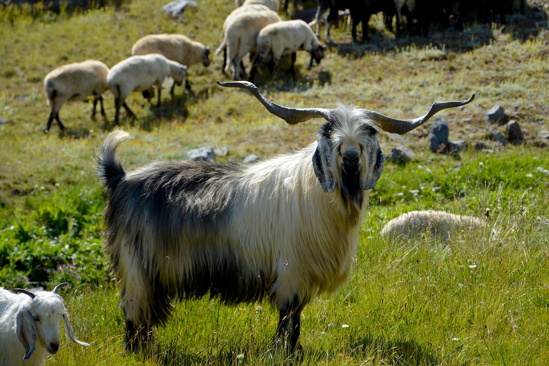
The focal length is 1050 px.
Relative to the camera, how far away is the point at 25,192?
18.2 metres

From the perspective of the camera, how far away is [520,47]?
2742cm

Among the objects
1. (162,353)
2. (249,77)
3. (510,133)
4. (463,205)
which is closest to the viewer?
(162,353)

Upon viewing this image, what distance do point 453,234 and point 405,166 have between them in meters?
7.18

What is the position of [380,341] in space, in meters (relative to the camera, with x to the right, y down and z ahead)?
(0.79, 1.18, 7.78)

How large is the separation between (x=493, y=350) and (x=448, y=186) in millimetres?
8214

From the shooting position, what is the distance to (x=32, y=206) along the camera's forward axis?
1748cm

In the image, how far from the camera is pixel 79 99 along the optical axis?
26656 mm

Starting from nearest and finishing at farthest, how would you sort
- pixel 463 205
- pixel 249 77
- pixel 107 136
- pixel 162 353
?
pixel 162 353 < pixel 107 136 < pixel 463 205 < pixel 249 77

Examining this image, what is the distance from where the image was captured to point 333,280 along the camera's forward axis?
801 cm

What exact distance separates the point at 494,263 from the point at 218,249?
2.78 metres

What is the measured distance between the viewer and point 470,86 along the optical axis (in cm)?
2391

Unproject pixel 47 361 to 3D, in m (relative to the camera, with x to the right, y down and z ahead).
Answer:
(-1.63, 1.28, 7.51)

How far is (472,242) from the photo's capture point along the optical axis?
1010cm

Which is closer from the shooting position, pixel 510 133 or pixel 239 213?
pixel 239 213

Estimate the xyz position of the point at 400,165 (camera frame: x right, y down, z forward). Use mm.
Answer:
(2170, -302, 17953)

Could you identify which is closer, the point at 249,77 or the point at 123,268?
the point at 123,268

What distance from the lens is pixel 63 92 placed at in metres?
25.6

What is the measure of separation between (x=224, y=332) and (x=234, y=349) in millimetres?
550

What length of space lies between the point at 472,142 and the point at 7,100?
14395 millimetres

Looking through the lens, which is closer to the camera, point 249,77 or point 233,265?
point 233,265

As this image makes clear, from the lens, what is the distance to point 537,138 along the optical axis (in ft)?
62.5

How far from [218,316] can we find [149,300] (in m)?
0.76
